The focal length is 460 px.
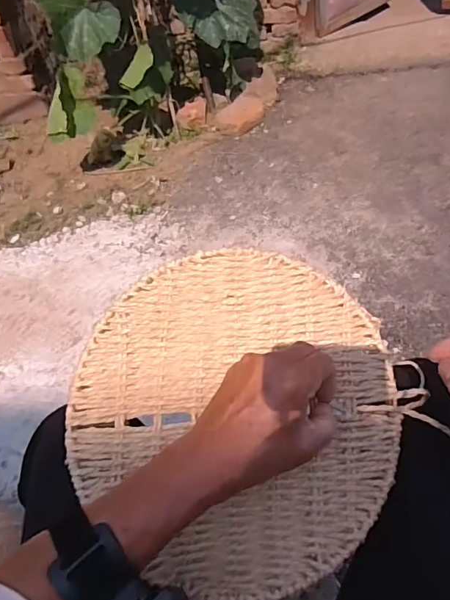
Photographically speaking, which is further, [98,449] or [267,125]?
[267,125]

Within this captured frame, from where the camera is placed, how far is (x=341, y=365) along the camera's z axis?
0.419 meters

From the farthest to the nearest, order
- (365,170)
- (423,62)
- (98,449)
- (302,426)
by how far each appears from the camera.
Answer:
(423,62) → (365,170) → (98,449) → (302,426)

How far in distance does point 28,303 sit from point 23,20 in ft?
4.264

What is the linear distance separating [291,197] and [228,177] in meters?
0.239

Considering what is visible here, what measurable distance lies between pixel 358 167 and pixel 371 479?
4.295 feet

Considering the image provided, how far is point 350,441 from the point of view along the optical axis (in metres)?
0.405

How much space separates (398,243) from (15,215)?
1.255 m

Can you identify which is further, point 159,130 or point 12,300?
point 159,130

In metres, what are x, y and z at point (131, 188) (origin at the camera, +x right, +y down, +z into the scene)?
(-0.322, -0.391, 1.602)

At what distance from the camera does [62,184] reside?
67.16 inches

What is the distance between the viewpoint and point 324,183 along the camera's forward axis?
1.496 metres

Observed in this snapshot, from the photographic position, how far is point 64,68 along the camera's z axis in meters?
1.395

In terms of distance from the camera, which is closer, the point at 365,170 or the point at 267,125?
the point at 365,170

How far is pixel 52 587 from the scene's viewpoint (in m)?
0.283

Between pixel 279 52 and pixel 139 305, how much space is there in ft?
6.591

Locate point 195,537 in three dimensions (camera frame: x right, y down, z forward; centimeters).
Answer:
(-2.1, 18.5, 39.7)

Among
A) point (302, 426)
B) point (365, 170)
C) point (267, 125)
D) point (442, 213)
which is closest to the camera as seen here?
point (302, 426)

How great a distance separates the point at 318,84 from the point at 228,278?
176.5cm

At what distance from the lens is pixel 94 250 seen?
4.679 ft

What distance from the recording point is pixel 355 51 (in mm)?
2006

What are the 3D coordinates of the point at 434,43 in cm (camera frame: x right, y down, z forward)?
(95.1, -116.2, 192.6)

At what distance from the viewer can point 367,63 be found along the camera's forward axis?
1.949m
